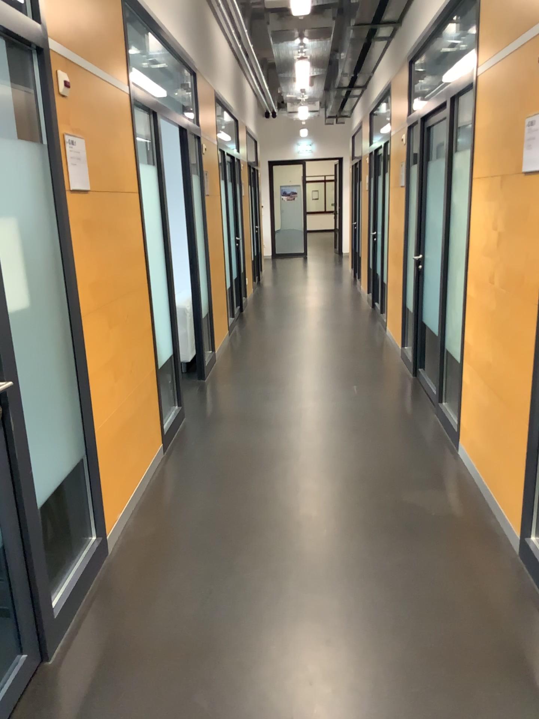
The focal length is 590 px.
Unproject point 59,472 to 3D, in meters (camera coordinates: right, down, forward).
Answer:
(-0.80, 0.46, 2.26)

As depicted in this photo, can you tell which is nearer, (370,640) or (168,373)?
(370,640)

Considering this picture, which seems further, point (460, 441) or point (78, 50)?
point (460, 441)

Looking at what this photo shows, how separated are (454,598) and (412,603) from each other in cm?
17

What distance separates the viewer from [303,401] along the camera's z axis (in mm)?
4562

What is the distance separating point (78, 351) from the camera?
2383mm

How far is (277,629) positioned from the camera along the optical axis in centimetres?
216

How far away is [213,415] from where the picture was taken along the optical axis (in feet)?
14.3

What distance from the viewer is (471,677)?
192 centimetres

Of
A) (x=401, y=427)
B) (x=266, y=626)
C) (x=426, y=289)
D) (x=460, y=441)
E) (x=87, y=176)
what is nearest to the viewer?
(x=266, y=626)

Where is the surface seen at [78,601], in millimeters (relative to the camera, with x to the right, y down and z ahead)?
(-743, 976, 2328)

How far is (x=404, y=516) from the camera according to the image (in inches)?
113

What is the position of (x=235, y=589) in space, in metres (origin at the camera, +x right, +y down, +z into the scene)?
(-0.13, 0.96, 2.39)

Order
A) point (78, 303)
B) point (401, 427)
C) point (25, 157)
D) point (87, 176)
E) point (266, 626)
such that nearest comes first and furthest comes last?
1. point (25, 157)
2. point (266, 626)
3. point (78, 303)
4. point (87, 176)
5. point (401, 427)

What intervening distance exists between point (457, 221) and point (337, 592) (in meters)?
2.29

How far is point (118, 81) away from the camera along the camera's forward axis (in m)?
2.83

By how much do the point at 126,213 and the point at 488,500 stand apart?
2.28 meters

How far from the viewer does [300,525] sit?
285 centimetres

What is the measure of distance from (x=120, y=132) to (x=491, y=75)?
170 centimetres

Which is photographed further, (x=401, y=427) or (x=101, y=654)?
(x=401, y=427)

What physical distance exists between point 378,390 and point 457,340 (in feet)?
3.98

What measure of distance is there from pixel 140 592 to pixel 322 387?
2726 millimetres

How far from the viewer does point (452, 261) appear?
3699 mm
